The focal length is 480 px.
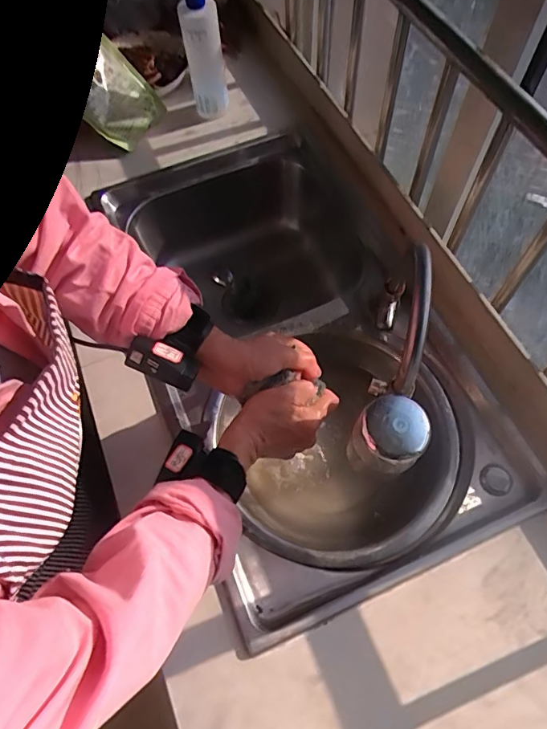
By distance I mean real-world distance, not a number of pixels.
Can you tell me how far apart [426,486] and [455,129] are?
0.54 metres

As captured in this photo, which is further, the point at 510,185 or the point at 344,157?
the point at 344,157

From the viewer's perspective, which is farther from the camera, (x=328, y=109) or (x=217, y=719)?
(x=328, y=109)

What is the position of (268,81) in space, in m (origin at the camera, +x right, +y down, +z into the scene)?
(-0.010, -0.613, 1.020)

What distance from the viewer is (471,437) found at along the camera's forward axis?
633 mm

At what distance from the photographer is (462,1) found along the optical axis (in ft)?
2.32

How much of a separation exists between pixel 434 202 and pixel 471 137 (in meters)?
0.21

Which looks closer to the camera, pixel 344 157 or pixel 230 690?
pixel 230 690

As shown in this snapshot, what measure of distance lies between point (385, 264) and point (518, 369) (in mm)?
264

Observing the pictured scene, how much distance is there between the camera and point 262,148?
0.90 metres

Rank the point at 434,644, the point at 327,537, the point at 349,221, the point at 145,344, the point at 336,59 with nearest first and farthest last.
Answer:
the point at 145,344 → the point at 434,644 → the point at 327,537 → the point at 349,221 → the point at 336,59

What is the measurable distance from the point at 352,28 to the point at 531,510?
0.85 metres

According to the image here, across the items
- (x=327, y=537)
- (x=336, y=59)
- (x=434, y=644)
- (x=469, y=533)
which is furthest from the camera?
(x=336, y=59)

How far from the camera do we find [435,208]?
2.971 ft

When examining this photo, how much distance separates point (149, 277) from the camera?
18.99 inches

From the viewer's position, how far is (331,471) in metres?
0.69

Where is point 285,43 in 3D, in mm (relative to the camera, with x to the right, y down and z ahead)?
(24, -653, 958)

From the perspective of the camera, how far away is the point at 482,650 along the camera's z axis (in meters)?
0.51

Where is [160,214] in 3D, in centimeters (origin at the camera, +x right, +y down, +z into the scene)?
(-24.3, -32.1, 101.8)

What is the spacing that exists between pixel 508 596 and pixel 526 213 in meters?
0.56

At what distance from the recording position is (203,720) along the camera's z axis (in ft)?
1.62

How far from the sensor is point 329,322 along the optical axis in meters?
0.72

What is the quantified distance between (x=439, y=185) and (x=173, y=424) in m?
0.63
